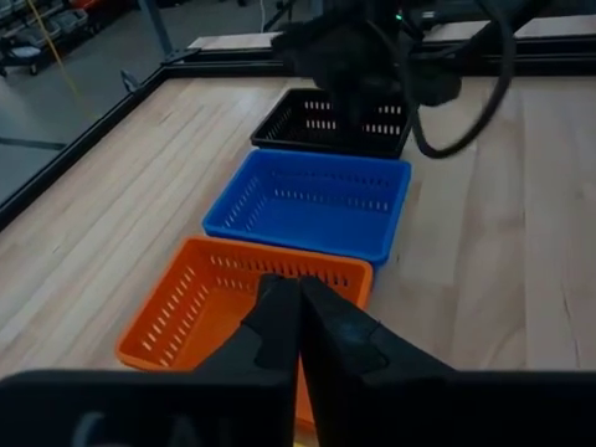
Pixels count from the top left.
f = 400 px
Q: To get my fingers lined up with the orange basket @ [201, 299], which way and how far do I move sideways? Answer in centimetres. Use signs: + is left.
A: +6.7
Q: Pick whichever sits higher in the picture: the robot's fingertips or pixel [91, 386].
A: the robot's fingertips
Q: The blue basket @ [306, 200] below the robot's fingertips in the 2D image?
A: no
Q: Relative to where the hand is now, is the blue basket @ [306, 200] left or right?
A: right
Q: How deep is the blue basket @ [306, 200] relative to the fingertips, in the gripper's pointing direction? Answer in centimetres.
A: 30.3
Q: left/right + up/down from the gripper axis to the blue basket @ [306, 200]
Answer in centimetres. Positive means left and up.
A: -2.9, -6.0
